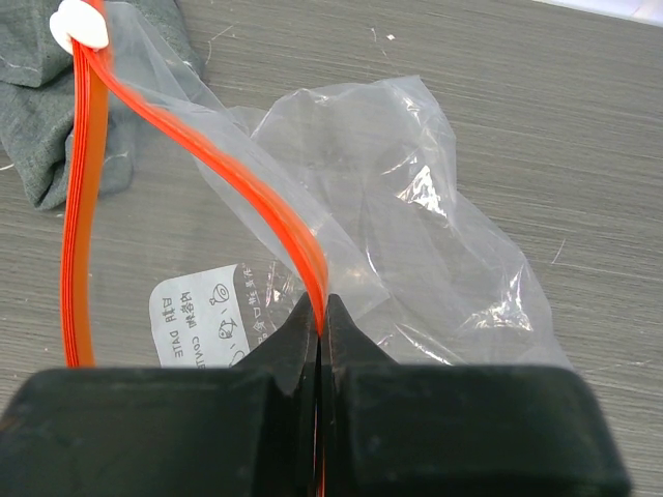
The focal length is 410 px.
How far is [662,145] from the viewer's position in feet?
1.263

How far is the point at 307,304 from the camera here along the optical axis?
0.130 metres

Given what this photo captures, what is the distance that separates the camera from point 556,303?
0.306 metres

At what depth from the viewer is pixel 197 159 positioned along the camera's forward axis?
318 millimetres

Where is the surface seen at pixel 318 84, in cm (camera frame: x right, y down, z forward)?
(-0.7, -15.2, 36.5)

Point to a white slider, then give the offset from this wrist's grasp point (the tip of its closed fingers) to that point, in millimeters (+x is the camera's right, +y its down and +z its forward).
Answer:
(81,23), offset (-76, -91, -21)

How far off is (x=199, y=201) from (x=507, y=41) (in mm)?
354

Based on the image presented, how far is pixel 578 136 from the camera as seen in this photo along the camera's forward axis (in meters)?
0.378

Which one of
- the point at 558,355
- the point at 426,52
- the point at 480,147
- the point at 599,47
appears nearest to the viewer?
the point at 558,355

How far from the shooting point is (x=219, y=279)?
283mm

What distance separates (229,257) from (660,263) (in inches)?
13.66

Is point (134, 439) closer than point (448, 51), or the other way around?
point (134, 439)

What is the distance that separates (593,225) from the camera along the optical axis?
339 millimetres

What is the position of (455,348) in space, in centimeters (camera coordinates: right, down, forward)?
(8.9, 6.5, 27.9)

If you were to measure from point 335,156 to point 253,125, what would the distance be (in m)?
0.073

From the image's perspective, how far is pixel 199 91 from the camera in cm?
32.9

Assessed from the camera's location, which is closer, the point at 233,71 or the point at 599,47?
the point at 233,71

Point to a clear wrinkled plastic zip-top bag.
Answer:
(414,207)

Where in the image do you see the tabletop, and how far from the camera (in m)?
(570, 83), 0.405 m

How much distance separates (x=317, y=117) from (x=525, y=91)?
0.697 feet
